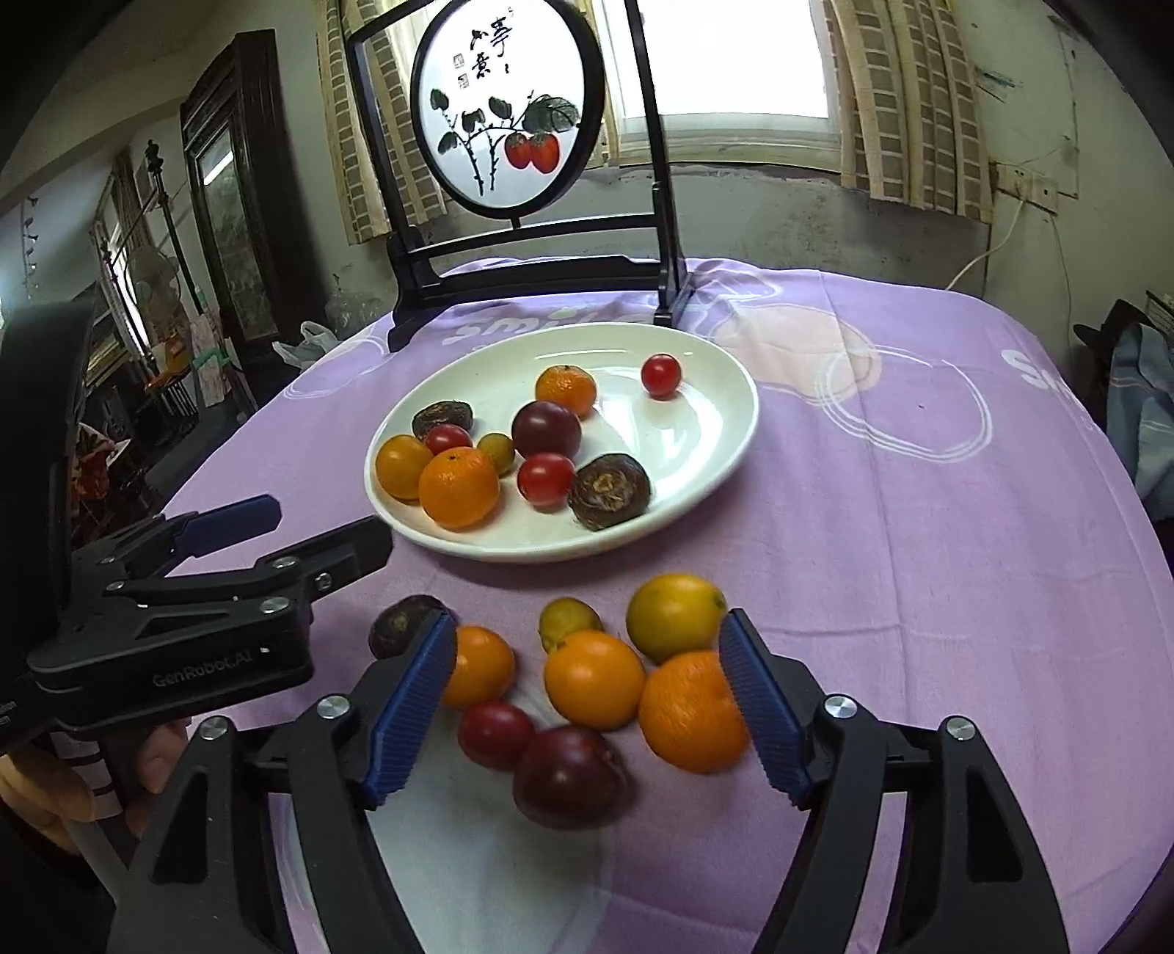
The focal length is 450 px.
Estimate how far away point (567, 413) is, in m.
0.26
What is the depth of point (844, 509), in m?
0.22
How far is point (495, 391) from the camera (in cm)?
36.1
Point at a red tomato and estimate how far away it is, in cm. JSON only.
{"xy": [496, 734], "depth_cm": 14.6}
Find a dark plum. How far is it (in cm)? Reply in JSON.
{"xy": [569, 776], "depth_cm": 12.3}
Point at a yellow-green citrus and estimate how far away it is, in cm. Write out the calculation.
Pixel: (676, 617)
Edge pixels: (626, 630), (724, 599)
Apparent size = sqrt((724 - 626)**2 + (630 - 599)**2) = 103 px
Physical size ~ 4.1 cm
Depth = focal length * physical size / apparent size = 450 * 4.1 / 103 = 17.9 cm
